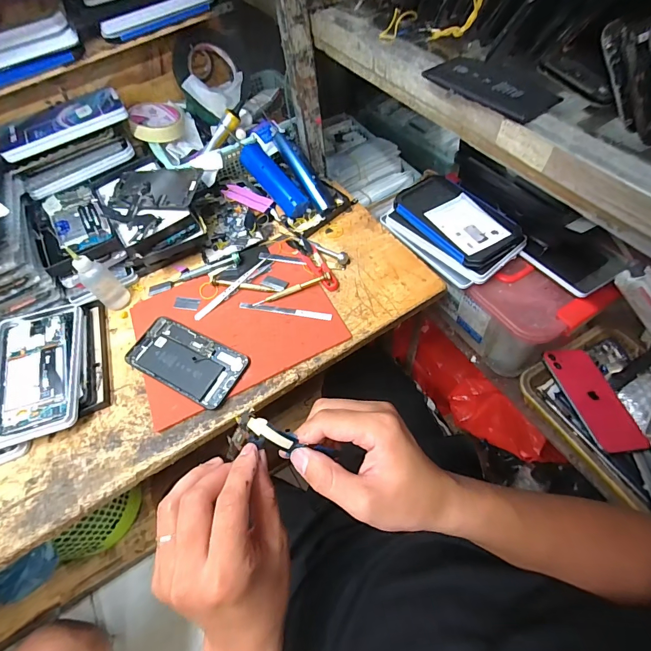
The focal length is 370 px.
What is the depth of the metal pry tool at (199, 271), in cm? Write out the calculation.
Edge pixels: (148, 290), (240, 257)
True size across the line of sight ≈ 14.4 cm
Size in the image = √((240 - 148)² + (290 - 257)²) = 98 px
Distance = focal length × true size / size in the image = 370 × 14.4 / 98 = 54.4 cm
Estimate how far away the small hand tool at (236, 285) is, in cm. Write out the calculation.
Edge pixels: (194, 318), (268, 261)
True size across the line of sight ≈ 13.2 cm
Size in the image = √((268 - 194)² + (318 - 261)²) = 93 px
Distance = focal length × true size / size in the image = 370 × 13.2 / 93 = 52.5 cm
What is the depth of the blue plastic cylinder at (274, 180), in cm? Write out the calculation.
Edge pixels: (243, 145), (303, 214)
True size across the line of sight ≈ 14.2 cm
Size in the image = √((303 - 243)² + (214 - 145)²) = 91 px
Distance = focal length × true size / size in the image = 370 × 14.2 / 91 = 57.7 cm
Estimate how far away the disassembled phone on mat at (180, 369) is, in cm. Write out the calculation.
Edge pixels: (142, 335), (233, 387)
True size across the line of sight ≈ 13.4 cm
Size in the image = √((233 - 142)² + (387 - 335)²) = 105 px
Distance = focal length × true size / size in the image = 370 × 13.4 / 105 = 47.2 cm
